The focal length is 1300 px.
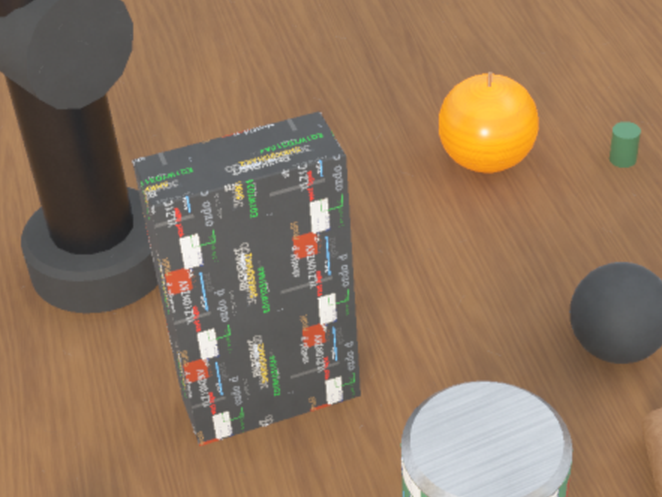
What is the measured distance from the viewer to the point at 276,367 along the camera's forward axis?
26.93 inches

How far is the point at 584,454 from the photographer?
686mm

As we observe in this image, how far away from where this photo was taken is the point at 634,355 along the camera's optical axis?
2.310ft

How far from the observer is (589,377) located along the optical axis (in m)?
0.725

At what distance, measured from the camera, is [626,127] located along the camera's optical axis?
2.781ft

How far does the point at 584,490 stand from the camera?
0.669 meters

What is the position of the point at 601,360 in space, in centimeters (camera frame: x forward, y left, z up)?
(73.4, -15.3, -6.3)

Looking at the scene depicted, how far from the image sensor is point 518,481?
541 millimetres

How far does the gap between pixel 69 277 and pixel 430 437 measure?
0.945 feet

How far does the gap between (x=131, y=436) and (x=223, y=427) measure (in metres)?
0.054

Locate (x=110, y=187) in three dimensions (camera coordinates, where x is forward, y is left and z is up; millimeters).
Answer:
(749, 127, 35)

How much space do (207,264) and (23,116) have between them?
0.161 m

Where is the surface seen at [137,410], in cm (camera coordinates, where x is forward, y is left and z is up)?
(72.6, 10.9, -9.1)

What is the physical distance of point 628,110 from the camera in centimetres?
90.1

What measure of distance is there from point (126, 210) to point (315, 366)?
16.3 centimetres

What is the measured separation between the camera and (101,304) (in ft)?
2.541
